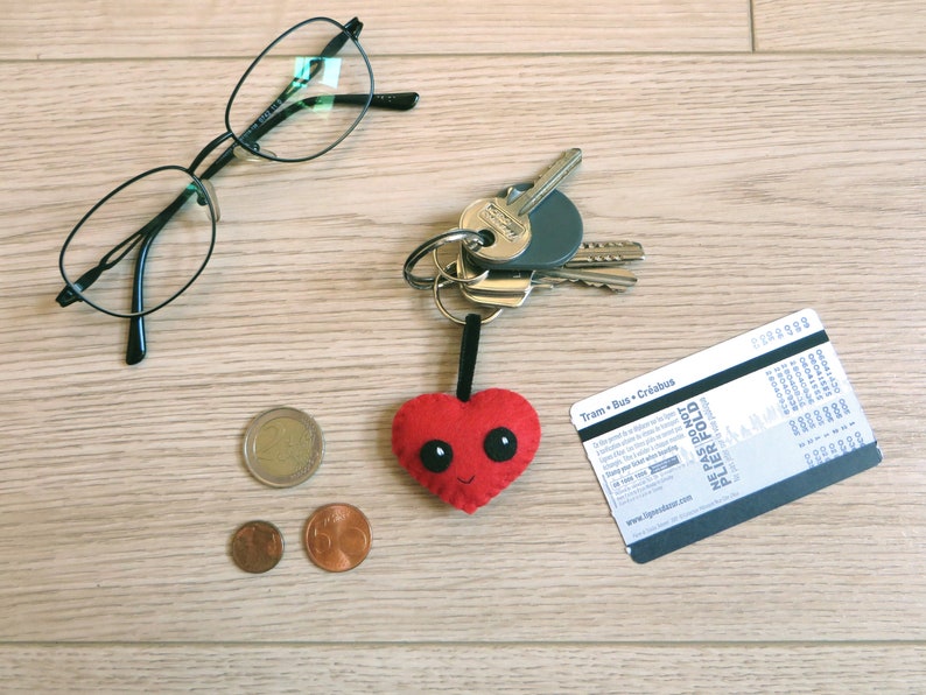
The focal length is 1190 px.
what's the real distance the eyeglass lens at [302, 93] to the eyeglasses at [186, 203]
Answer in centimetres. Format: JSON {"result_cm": 5.4}
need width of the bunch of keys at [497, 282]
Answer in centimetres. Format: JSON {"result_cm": 6.9}
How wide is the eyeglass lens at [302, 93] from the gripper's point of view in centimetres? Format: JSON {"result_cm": 5.1}
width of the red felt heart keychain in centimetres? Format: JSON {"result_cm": 4.4}
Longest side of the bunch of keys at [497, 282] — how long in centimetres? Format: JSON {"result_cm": 11.7}
